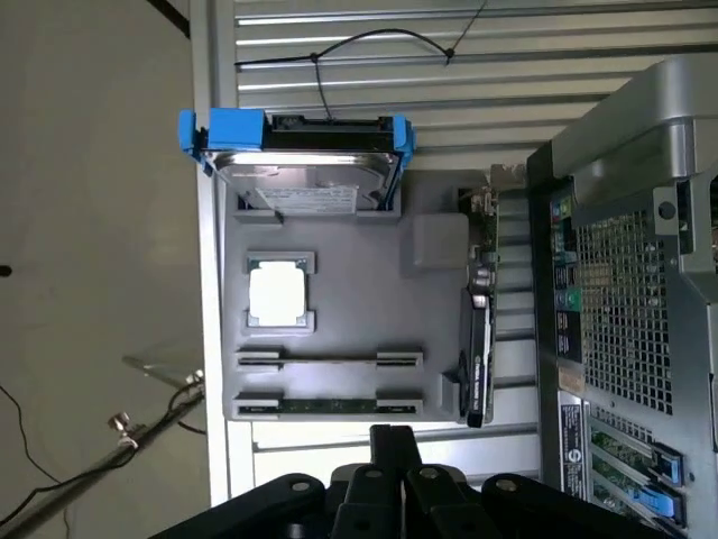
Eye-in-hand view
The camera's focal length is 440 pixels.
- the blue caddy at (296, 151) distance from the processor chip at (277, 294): 15 centimetres.
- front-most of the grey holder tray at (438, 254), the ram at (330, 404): The grey holder tray.
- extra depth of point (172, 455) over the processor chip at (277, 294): 84 centimetres.
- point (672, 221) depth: 22 centimetres.
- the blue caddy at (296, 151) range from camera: 22 centimetres.
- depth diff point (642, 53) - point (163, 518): -80 centimetres.
